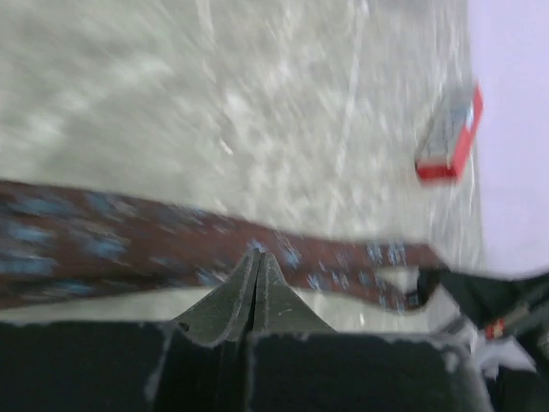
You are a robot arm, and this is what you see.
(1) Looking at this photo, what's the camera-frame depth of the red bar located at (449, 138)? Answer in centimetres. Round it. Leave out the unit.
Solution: 51
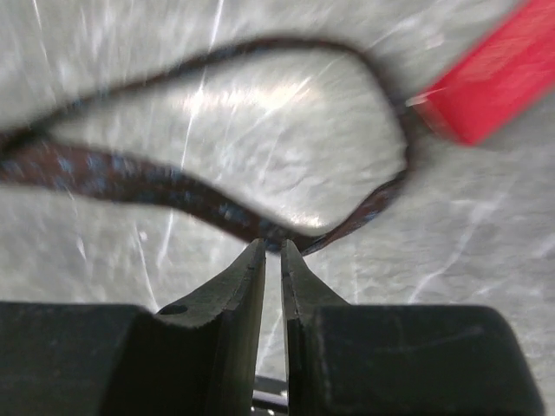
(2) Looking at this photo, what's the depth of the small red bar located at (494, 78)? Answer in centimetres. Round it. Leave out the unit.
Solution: 17
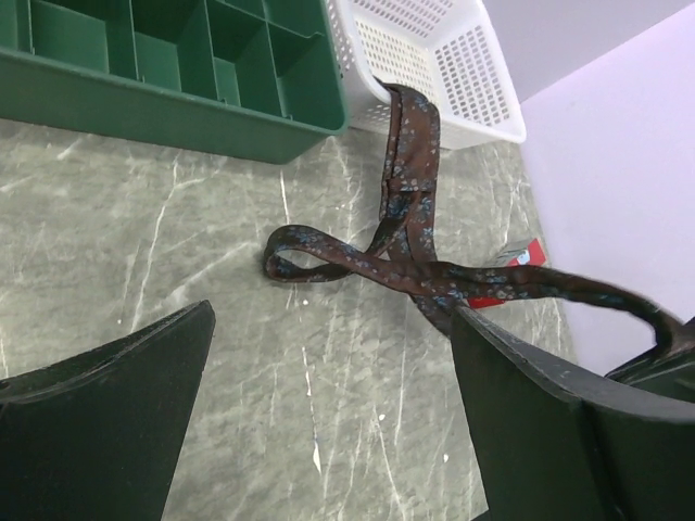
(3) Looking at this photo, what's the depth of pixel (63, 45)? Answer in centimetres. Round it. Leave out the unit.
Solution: 33
